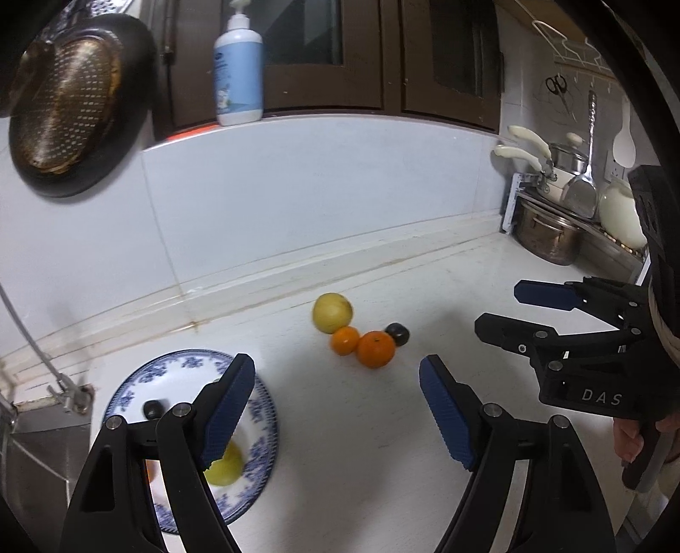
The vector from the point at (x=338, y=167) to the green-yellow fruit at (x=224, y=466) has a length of 35.9 cm.
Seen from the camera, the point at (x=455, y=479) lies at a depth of 16.6 cm.
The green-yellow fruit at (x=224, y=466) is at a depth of 15.5 cm.
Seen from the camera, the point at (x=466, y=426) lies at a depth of 6.4 cm.
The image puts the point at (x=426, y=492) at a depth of 16.1 cm.
